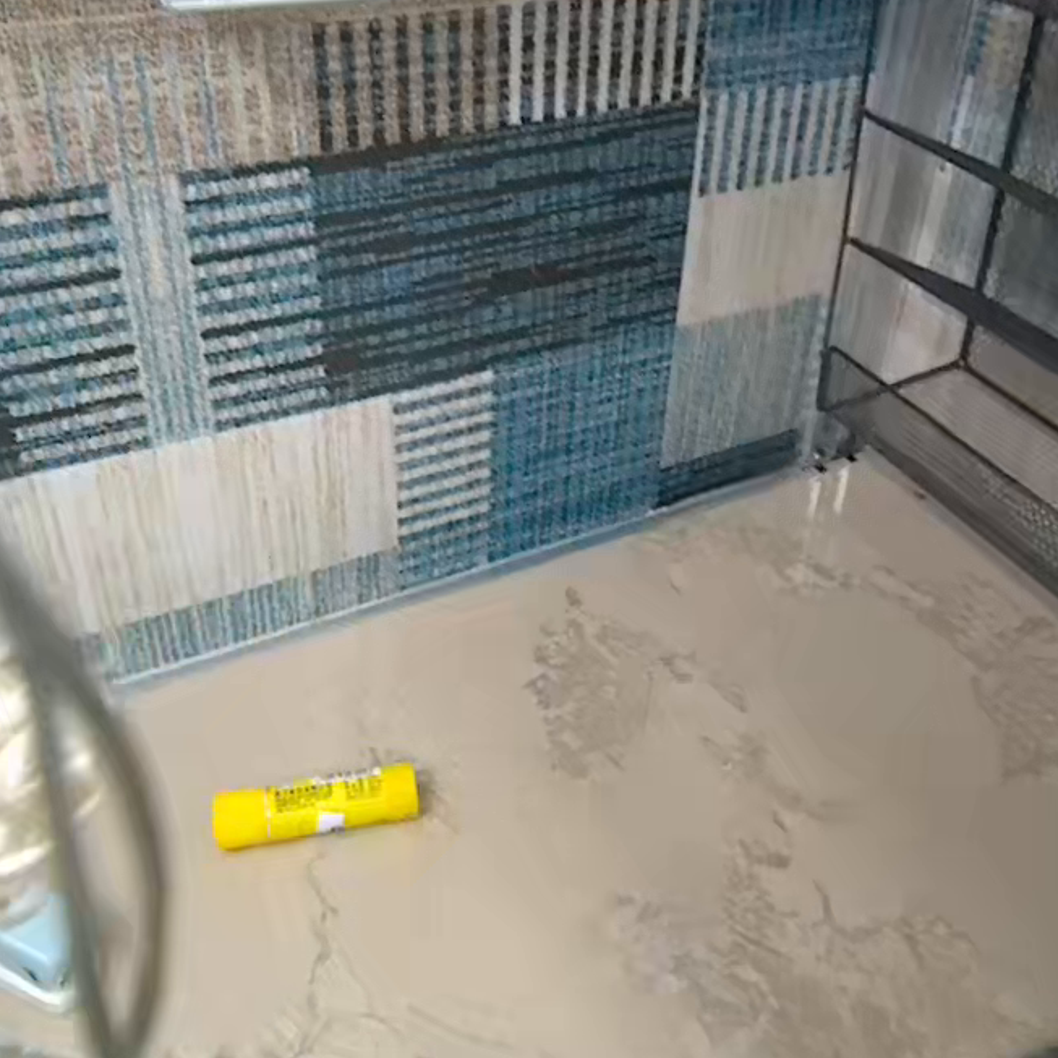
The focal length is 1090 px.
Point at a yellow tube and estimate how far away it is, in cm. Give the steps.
Pixel: (313, 807)
Edge pixels: (212, 824), (418, 789)
Span in the image = sqrt((418 - 212)**2 + (824 - 789)**2) = 209 px
Physical span ~ 10.0 cm
Distance from the camera = focal length * physical span / span in the image = 1090 * 10.0 / 209 = 52.2 cm
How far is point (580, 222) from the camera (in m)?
0.679
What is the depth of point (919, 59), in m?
0.708
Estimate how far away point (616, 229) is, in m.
0.692
